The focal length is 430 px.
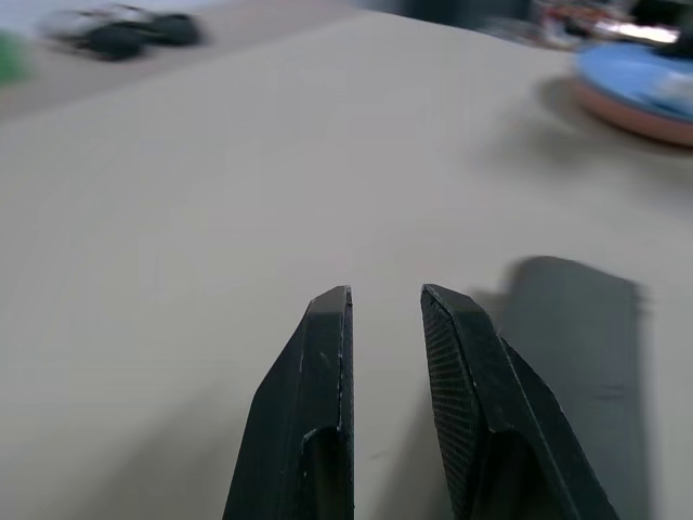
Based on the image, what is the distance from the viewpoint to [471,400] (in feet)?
0.21

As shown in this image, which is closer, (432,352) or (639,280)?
(432,352)

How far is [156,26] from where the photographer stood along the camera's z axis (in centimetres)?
48.5

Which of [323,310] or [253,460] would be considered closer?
[253,460]

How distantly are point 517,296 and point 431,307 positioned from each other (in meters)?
0.13

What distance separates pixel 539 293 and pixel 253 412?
182mm

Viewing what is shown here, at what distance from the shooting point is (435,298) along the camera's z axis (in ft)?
0.28

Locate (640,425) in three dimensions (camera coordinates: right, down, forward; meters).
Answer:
(0.112, 0.063, 0.161)

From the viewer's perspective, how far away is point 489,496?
0.06m

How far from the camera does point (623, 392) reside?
0.563 feet

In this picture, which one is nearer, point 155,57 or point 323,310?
point 323,310

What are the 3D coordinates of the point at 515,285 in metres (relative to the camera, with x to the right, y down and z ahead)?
(0.084, 0.012, 0.214)

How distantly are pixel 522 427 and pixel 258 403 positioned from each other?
0.04m

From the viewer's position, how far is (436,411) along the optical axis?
0.08 m

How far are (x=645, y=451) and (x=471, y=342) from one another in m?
0.13

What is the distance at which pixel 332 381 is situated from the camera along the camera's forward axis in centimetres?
6.5

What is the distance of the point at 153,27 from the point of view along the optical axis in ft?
1.58
